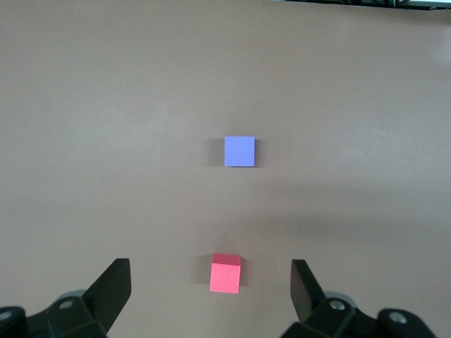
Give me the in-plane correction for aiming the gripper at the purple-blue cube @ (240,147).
right: 4 cm; up: 8 cm
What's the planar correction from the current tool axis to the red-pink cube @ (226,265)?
right: 1 cm; down: 17 cm
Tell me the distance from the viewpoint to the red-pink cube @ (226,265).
around 57 cm
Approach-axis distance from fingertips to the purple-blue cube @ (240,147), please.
around 40 cm
